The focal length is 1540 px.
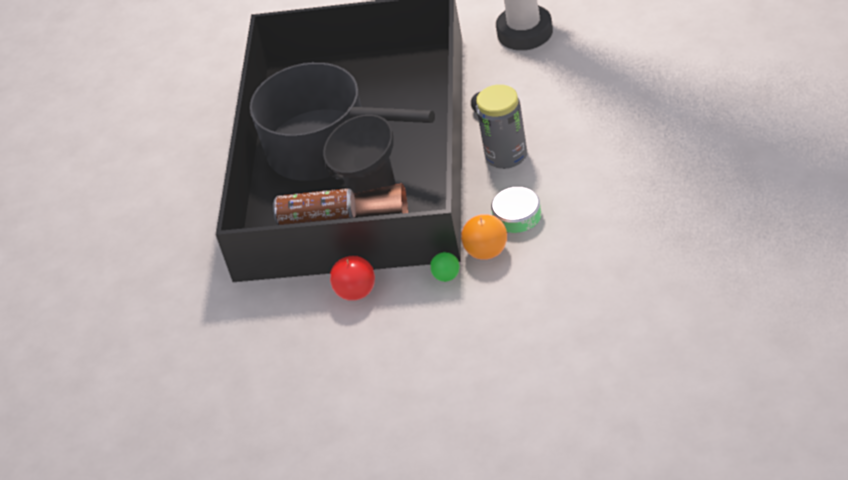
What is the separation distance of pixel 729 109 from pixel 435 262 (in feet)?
2.08

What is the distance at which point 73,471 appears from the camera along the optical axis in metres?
2.44

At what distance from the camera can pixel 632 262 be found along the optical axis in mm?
2563

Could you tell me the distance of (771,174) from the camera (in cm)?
265.4

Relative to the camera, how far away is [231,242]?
2602 mm

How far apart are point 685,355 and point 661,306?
10.9 centimetres

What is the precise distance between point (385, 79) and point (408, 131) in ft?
0.54

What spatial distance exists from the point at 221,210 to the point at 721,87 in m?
0.94

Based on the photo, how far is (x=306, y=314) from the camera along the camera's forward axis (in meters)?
2.60

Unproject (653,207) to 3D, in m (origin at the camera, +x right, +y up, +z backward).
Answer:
(0.393, 0.056, -2.643)

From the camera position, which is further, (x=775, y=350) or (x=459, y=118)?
(x=459, y=118)

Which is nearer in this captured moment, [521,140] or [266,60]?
[521,140]

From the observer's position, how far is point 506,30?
2985mm

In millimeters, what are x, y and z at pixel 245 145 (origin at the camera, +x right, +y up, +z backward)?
(-327, 173, -2826)

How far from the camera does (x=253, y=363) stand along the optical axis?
2538 millimetres

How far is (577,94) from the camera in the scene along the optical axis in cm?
287.6

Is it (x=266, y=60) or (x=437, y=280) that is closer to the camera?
(x=437, y=280)

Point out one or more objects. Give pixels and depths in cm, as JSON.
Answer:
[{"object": "pot", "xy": [311, 110], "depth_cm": 295.0}]
